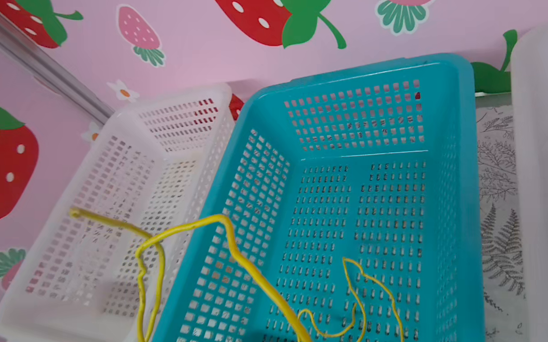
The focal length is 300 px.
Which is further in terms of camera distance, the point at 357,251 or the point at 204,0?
the point at 204,0

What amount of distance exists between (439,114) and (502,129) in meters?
0.087

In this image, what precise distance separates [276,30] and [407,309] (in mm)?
363

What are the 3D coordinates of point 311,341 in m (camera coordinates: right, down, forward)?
(0.012, 0.051, 0.091)

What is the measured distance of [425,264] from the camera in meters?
0.283

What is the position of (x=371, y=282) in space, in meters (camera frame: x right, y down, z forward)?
(0.104, 0.111, 0.301)

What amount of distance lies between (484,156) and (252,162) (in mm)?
274

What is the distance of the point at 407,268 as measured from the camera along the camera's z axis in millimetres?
291

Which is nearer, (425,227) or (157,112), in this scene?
(425,227)

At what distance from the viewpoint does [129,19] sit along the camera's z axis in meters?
0.510

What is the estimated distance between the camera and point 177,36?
502 mm

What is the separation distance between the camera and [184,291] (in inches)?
11.57

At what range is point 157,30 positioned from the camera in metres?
0.507

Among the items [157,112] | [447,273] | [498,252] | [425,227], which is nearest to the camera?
[447,273]

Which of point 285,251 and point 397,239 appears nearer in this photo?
point 397,239

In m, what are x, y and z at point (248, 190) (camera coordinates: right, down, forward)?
(-0.028, 0.024, 0.373)

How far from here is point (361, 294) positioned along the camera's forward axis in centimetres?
30.1

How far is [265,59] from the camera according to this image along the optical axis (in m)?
0.472

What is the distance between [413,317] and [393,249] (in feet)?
0.226

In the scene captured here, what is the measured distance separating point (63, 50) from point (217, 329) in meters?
0.564

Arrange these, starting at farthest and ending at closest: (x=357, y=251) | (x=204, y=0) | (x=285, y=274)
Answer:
(x=204, y=0)
(x=285, y=274)
(x=357, y=251)

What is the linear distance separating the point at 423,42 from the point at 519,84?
0.503ft

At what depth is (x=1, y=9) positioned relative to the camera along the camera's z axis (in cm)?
58.5
